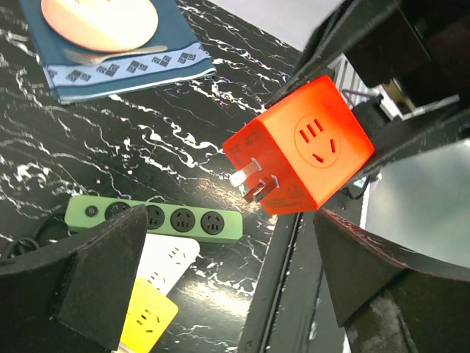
Does a tool sliding straight from the yellow plug at (x=150, y=312) to the red plug at (x=299, y=151) move toward the image's right edge? yes
Sweeping across the image from its left edge, which of the red plug at (x=299, y=151) or the yellow plug at (x=150, y=312) would the gripper draw level with first? the yellow plug
